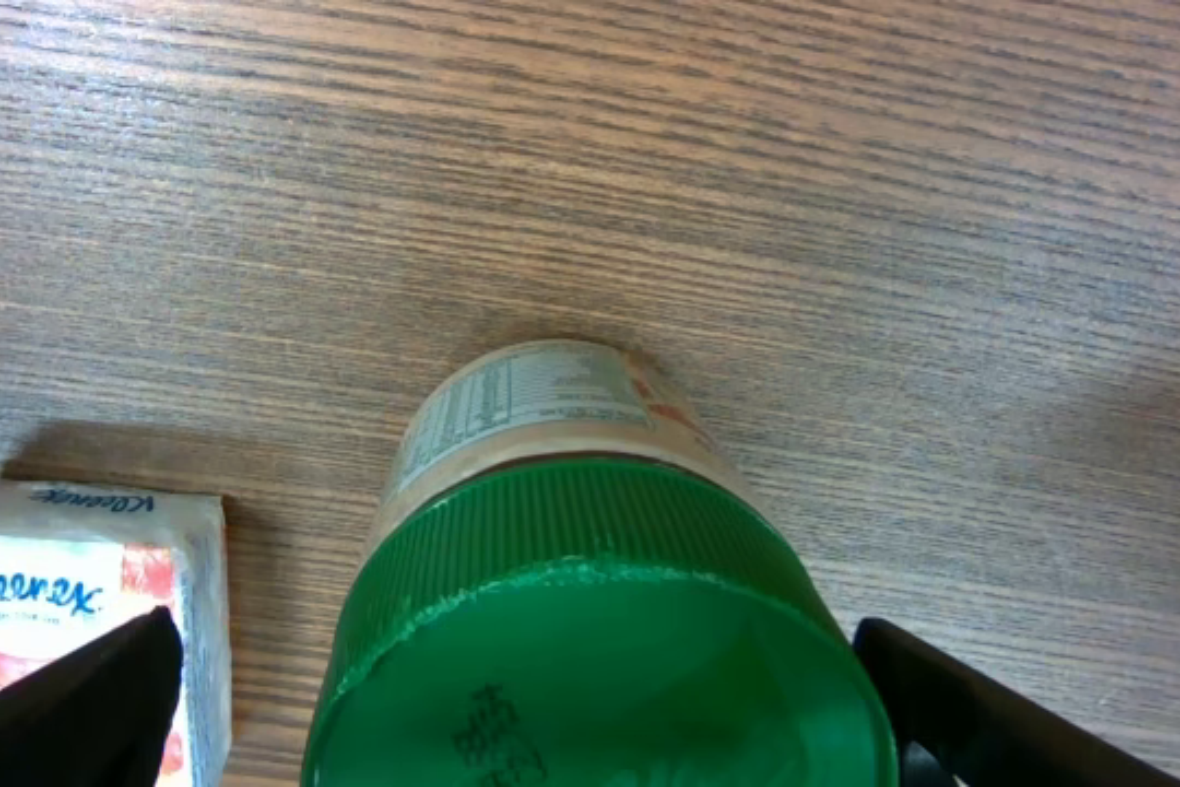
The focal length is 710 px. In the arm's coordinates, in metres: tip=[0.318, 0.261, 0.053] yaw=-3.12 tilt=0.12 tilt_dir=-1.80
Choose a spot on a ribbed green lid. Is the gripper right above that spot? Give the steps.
Ribbed green lid: at (591, 641)
Where the gripper would land: (511, 651)
Offset right in the picture ≈ 0.008 m
Offset up in the picture ≈ 0.017 m
Picture right, in the arm's axes = (cos(yaw), sin(yaw)) = (cos(-3.12), sin(-3.12)) = (-1.000, -0.022)
Picture up, in the arm's axes = (-sin(yaw), cos(yaw)) = (0.022, -1.000)
Move = offset right * picture right + offset up * picture up = 0.008 * (-1.000, -0.022) + 0.017 * (0.022, -1.000) = (-0.008, -0.017) m
Target = tip + move = (0.318, 0.261) + (-0.008, -0.017) = (0.310, 0.244) m
Length of the move = sqrt((-0.008)^2 + (-0.017)^2) = 0.019 m
Lined up (within 0.02 m)? 0.019 < 0.02, so yes
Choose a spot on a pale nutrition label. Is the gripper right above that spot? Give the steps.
Pale nutrition label: at (560, 381)
Where the gripper would land: (511, 651)
Offset right in the picture ≈ 0.010 m
Offset up in the picture ≈ 0.028 m
Picture right, in the arm's axes = (cos(yaw), sin(yaw)) = (cos(-3.12), sin(-3.12)) = (-1.000, -0.022)
Picture up, in the arm's axes = (-sin(yaw), cos(yaw)) = (0.022, -1.000)
Move = offset right * picture right + offset up * picture up = 0.010 * (-1.000, -0.022) + 0.028 * (0.022, -1.000) = (-0.009, -0.028) m
Target = tip + move = (0.318, 0.261) + (-0.009, -0.028) = (0.309, 0.233) m
Length of the move = sqrt((-0.009)^2 + (-0.028)^2) = 0.029 m
Lined up (within 0.02 m)? 0.029 >= 0.02, so no
